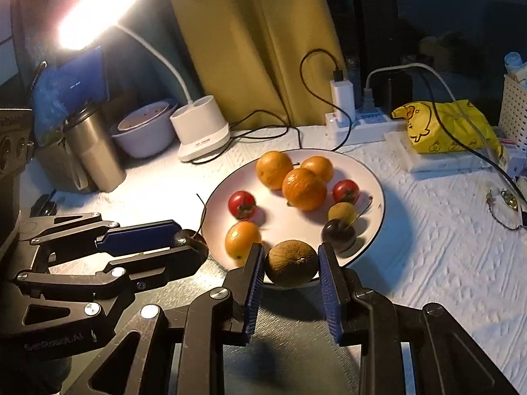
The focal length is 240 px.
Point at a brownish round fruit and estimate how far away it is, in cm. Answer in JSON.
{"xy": [291, 262], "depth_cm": 10.9}
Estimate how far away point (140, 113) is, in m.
0.43
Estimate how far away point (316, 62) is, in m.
0.32
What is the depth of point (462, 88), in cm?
39.2
